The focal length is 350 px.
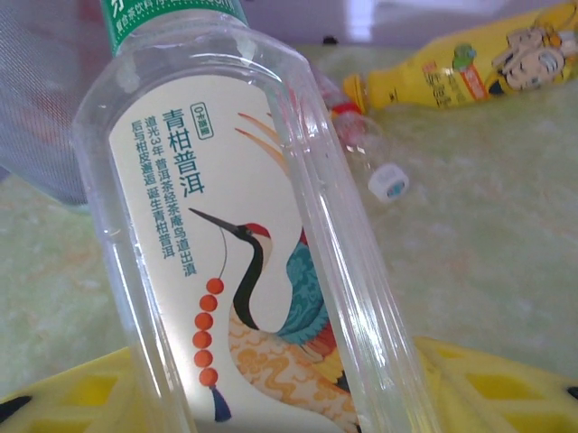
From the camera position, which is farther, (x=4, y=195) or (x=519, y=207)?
(x=4, y=195)

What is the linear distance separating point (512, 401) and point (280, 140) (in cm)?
6.5

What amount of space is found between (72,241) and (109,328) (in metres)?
0.139

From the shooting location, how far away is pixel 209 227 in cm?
7.1

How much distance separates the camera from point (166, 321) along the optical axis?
0.225ft

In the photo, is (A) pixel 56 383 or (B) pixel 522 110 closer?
(A) pixel 56 383

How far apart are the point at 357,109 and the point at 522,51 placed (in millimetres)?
145

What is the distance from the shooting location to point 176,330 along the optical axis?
6.8 centimetres

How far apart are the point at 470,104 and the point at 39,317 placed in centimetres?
48.4

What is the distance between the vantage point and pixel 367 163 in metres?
0.325

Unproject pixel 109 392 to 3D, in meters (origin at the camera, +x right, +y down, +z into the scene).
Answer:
(-0.037, 0.036, 0.071)

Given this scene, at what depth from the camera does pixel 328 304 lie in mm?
72

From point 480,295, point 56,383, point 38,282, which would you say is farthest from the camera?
point 38,282

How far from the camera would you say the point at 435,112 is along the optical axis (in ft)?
1.212

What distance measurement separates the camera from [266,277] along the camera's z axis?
71 mm

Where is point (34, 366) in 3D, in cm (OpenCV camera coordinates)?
(-22.8, 13.3, 30.8)

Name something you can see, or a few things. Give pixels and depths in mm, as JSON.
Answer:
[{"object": "loose white cap", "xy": [388, 180], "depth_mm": 286}, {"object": "crushed red-capped bottle", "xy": [348, 126], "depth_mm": 318}, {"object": "yellow bottle", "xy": [470, 63], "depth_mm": 311}, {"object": "white crane label", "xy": [244, 271], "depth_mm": 70}]

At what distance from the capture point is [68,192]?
0.385m
